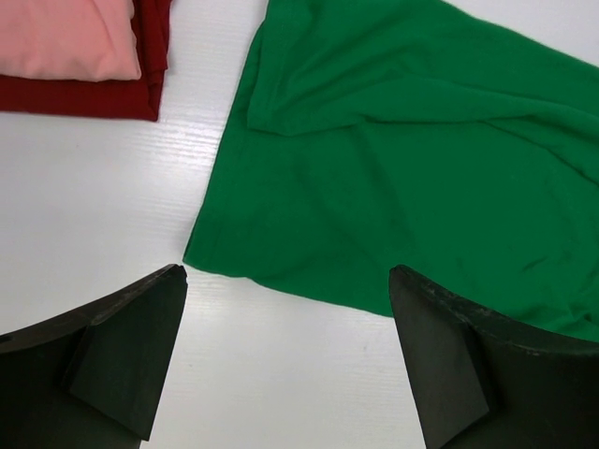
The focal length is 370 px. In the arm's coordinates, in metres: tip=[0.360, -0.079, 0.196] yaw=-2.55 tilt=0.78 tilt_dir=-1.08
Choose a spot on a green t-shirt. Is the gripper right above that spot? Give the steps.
Green t-shirt: at (408, 133)
Going straight down, the gripper lands at: (275, 225)
Error right in the image ≈ 0.118 m
Error up in the image ≈ 0.081 m
Image right, in the arm's axes = (cos(yaw), sin(yaw)) = (cos(-2.55), sin(-2.55)) = (-0.830, -0.558)
Image up, in the arm's axes = (-sin(yaw), cos(yaw)) = (0.558, -0.830)
Move = error right × image right + error up × image up = 0.118 × (-0.830, -0.558) + 0.081 × (0.558, -0.830) = (-0.053, -0.133) m
New position = tip + move = (0.360, -0.079) + (-0.053, -0.133) = (0.307, -0.212) m
Distance to move = √((-0.053)² + (-0.133)²) = 0.143 m
Lined up (within 0.02 m)? 0.143 ≥ 0.02, so no
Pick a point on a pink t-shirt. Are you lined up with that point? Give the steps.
Pink t-shirt: at (52, 39)
Going straight down, the gripper lands at: (275, 225)
Error right in the image ≈ -0.154 m
Error up in the image ≈ 0.137 m
Image right, in the arm's axes = (cos(yaw), sin(yaw)) = (cos(-2.55), sin(-2.55)) = (-0.830, -0.558)
Image up, in the arm's axes = (-sin(yaw), cos(yaw)) = (0.558, -0.830)
Move = error right × image right + error up × image up = -0.154 × (-0.830, -0.558) + 0.137 × (0.558, -0.830) = (0.204, -0.028) m
New position = tip + move = (0.360, -0.079) + (0.204, -0.028) = (0.564, -0.107) m
Distance to move = √(0.204² + (-0.028)²) = 0.206 m
Lined up (within 0.02 m)? 0.206 ≥ 0.02, so no
